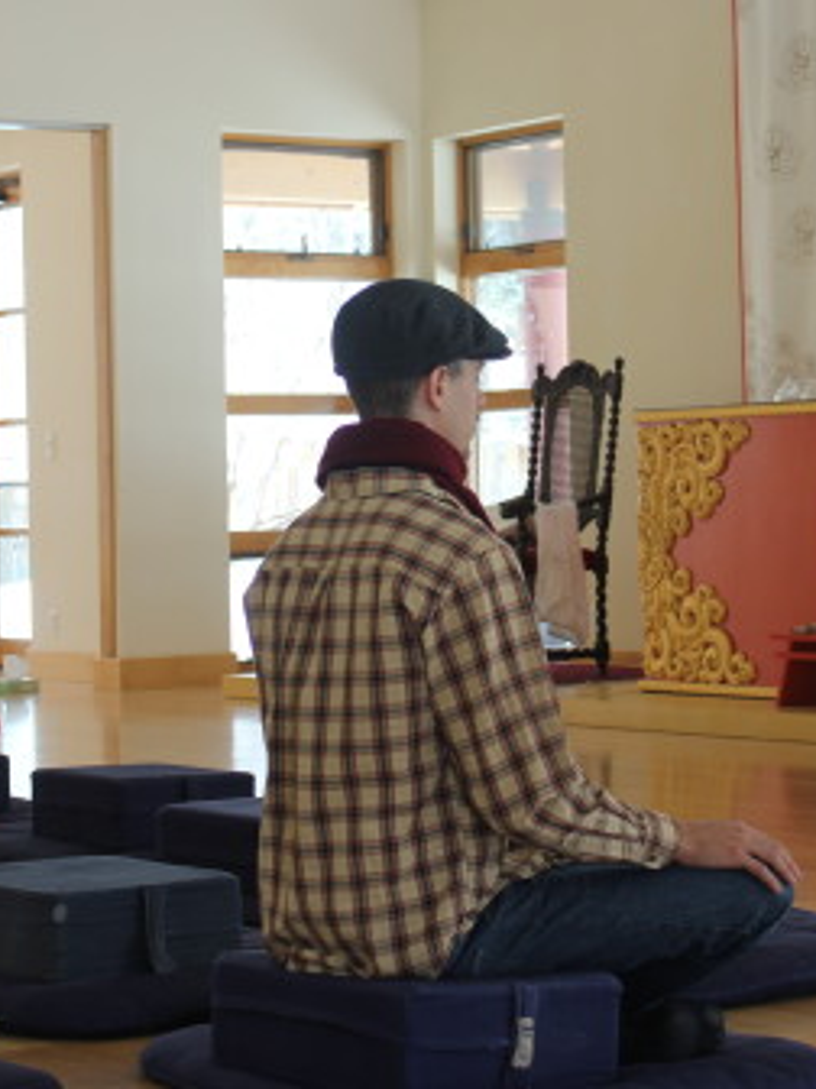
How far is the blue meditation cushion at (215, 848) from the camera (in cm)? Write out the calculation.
Opposite edges: (247, 797), (248, 925)
Actual span ≈ 24.7 cm
Apparent span = √((248 - 247)² + (925 - 797)²) = 128 px
Focal length ≈ 2630 px
Distance = focal length · actual span / apparent span = 2630 · 24.7 / 128 = 507.5 cm
